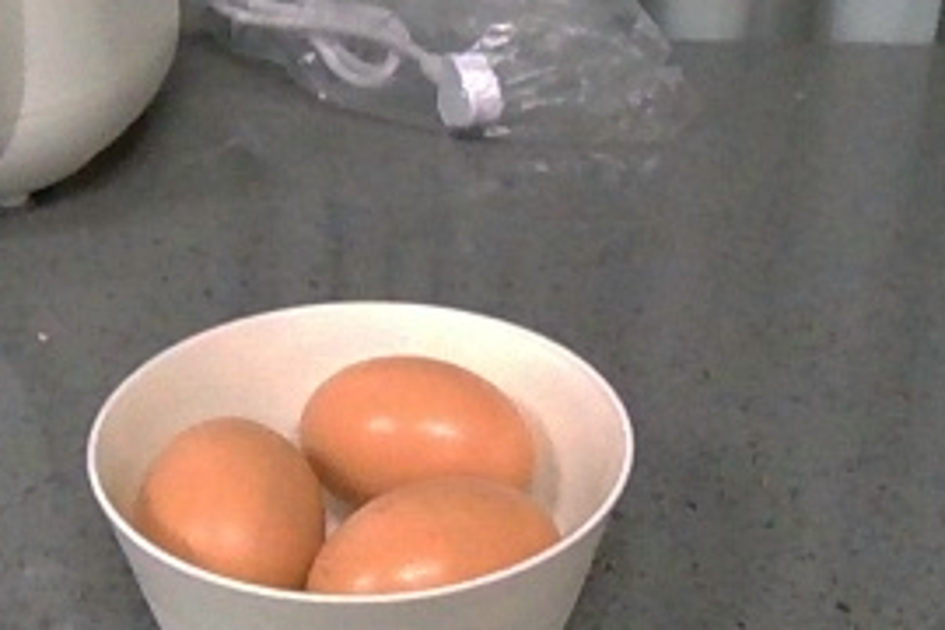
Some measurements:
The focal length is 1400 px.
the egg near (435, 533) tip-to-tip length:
4.9cm
